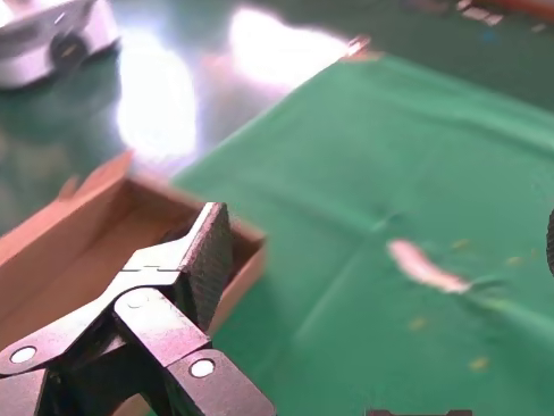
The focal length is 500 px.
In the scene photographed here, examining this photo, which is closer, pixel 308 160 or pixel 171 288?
pixel 171 288

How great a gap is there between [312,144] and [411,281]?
243 mm

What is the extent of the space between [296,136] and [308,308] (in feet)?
0.873

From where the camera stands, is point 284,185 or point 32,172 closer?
point 284,185

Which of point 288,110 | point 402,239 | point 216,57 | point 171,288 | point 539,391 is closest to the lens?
point 171,288

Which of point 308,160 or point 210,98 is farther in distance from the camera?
point 210,98

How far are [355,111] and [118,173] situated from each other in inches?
13.05

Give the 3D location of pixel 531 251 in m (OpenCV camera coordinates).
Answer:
(0.287, 0.050, 0.521)

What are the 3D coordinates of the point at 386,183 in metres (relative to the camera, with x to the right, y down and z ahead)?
(0.137, -0.030, 0.603)

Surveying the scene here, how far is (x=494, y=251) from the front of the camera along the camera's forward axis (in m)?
0.523

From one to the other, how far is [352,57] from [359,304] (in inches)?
18.72

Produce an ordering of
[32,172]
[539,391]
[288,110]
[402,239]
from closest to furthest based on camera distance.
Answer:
[539,391], [402,239], [288,110], [32,172]

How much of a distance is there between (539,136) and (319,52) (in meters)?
1.807

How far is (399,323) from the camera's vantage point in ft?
1.544

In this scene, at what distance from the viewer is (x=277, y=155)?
647 millimetres

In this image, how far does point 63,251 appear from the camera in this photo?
20.72 inches

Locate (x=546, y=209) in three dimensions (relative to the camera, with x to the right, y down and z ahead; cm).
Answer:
(33.0, 0.3, 56.3)

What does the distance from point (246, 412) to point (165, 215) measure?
503mm

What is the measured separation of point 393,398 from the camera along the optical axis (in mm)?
422

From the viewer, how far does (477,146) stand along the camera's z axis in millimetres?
649

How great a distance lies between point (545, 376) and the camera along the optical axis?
0.422m

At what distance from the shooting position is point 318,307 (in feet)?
1.604

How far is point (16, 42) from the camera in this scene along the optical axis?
6.363 ft
